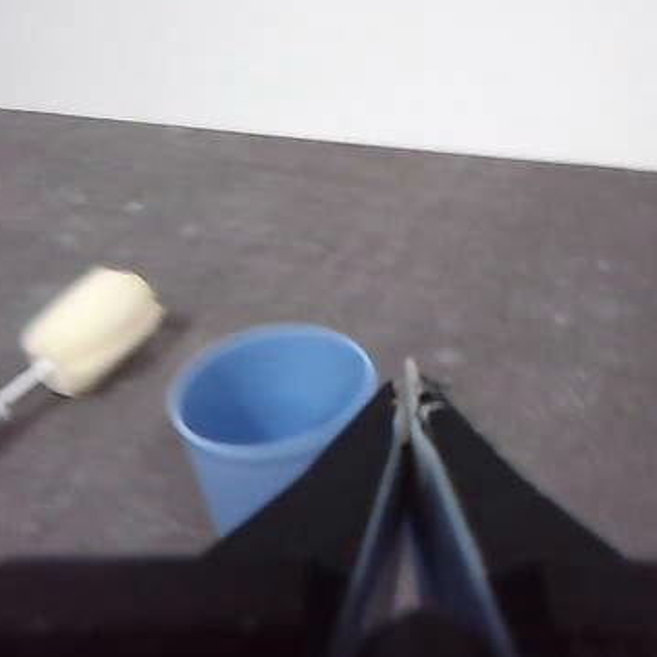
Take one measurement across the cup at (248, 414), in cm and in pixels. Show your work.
True span: about 7.7 cm
Opposite edges: (189, 462), (348, 336)
Span in the image = sqrt((348 - 189)^2 + (462 - 336)^2) = 203 px
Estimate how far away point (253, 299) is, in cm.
59.2
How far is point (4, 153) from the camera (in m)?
0.862
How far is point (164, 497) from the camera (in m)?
0.426
